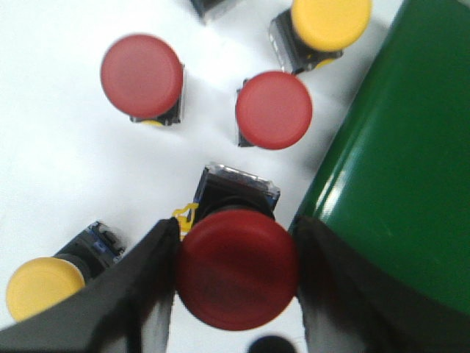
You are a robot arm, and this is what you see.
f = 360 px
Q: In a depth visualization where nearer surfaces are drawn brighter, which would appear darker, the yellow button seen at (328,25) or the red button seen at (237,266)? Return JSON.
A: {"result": "the yellow button"}
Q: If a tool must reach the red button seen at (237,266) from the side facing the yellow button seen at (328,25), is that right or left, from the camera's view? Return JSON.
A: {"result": "right"}
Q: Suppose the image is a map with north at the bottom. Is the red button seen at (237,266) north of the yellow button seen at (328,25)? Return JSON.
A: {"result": "yes"}
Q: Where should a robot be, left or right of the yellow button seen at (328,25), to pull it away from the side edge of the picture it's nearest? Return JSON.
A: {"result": "left"}
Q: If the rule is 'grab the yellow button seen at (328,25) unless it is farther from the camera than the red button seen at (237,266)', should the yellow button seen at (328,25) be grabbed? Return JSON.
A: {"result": "no"}
